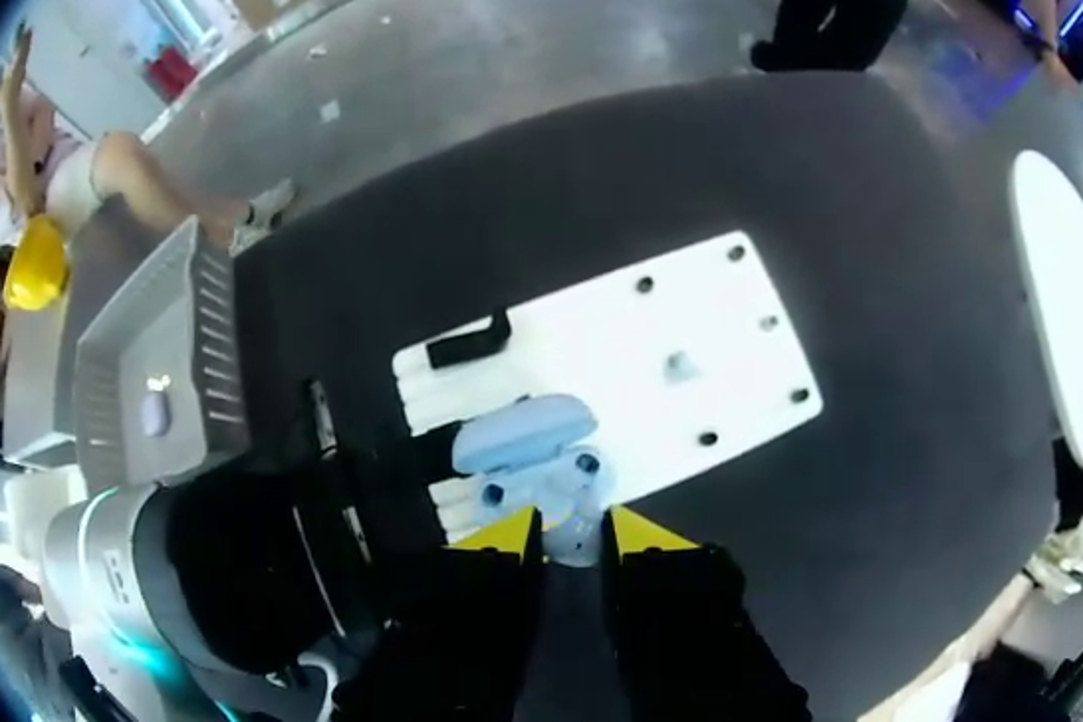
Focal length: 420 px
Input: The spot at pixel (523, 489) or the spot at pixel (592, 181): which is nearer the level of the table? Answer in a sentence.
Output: The spot at pixel (592, 181) is lower.
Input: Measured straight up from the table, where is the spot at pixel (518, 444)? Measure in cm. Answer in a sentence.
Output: Its height is 16.4 cm.
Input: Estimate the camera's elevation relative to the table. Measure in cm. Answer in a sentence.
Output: It's 29.3 cm up.
